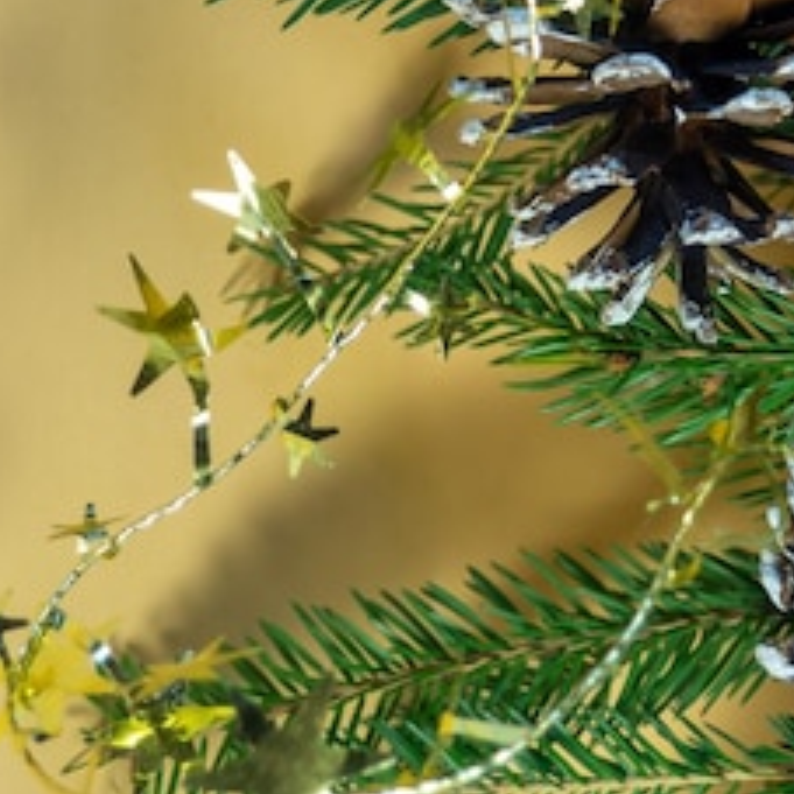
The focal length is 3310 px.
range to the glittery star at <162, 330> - 41 cm
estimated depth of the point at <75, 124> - 53 cm
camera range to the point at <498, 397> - 56 cm
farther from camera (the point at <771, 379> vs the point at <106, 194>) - The point at <106, 194>
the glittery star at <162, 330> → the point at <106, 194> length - 12 cm
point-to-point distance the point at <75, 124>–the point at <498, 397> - 9 cm
